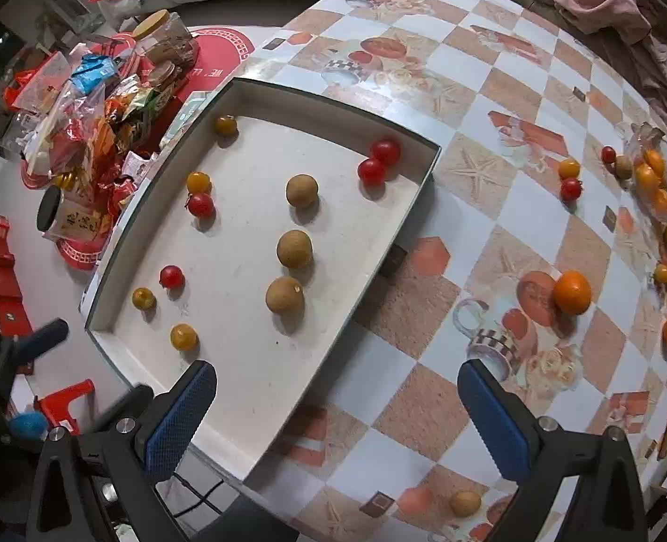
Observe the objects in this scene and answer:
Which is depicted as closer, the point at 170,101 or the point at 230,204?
the point at 230,204

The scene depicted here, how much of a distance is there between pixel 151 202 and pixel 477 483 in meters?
0.38

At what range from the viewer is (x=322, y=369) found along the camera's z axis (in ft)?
0.68

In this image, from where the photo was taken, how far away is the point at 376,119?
0.20m

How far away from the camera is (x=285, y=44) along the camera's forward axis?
0.27 m

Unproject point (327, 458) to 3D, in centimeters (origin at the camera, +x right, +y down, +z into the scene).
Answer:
(-0.5, 14.8, 19.5)

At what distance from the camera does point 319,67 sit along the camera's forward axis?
0.834 ft

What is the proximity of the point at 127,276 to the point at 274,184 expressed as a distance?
173 mm

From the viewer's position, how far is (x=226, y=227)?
22.9cm

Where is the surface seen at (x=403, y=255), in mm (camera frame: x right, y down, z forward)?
(53, -12, 213)

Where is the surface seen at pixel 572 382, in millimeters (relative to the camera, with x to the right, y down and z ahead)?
(210, 96, 174)

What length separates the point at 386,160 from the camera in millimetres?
211

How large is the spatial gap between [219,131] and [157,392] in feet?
0.81

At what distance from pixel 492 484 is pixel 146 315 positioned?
1.144 ft

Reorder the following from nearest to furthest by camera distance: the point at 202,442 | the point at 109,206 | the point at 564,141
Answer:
1. the point at 202,442
2. the point at 564,141
3. the point at 109,206

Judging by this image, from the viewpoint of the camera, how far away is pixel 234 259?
0.730ft

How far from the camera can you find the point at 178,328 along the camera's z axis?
0.20 metres

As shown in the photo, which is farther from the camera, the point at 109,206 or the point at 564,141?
the point at 109,206

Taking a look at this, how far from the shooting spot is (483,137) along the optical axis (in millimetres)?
219

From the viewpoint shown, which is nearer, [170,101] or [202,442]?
[202,442]

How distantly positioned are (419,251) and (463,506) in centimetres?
21.3

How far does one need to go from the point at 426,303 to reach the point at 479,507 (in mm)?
200

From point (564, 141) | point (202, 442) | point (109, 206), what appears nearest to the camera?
point (202, 442)
